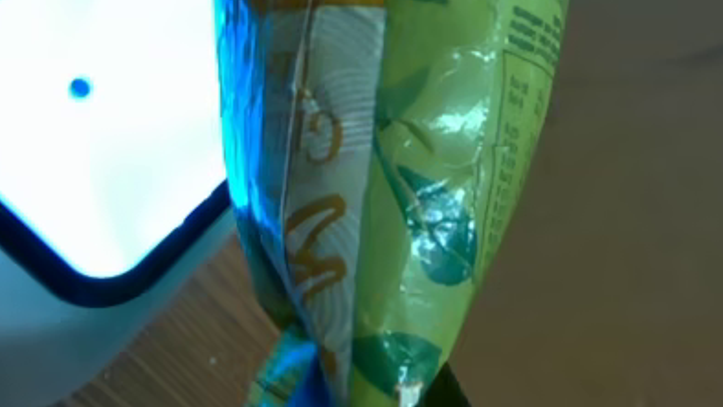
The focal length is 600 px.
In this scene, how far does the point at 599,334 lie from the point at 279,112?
256 mm

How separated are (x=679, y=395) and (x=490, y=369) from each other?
0.093 metres

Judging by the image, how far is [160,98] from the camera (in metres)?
0.129

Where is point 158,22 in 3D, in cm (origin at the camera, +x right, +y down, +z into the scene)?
(-4.4, -3.9, 12.6)

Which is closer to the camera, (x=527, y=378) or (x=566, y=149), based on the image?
(x=566, y=149)

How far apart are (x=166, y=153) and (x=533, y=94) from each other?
88 mm

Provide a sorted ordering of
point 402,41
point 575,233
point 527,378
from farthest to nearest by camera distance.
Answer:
point 527,378, point 575,233, point 402,41

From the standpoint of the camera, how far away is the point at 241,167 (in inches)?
2.93

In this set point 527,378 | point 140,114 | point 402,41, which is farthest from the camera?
point 527,378

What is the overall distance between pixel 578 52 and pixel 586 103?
2.0cm

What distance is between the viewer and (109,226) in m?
0.126

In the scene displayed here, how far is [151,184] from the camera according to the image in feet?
0.428

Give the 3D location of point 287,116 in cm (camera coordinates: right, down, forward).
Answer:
(-0.9, -1.0, 6.8)

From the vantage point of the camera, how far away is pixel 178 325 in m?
0.216

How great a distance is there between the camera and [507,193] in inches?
2.81

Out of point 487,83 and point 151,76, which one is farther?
point 151,76

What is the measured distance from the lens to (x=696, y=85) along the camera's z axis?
0.616ft

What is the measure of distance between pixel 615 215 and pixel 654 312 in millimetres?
57

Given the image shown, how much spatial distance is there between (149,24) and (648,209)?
0.191 m

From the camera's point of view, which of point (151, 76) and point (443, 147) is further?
point (151, 76)

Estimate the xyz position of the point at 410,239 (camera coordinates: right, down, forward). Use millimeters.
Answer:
(5, 4, 65)

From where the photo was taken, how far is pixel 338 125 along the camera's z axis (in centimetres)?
6.6

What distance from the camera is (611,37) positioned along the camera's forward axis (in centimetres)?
18.8
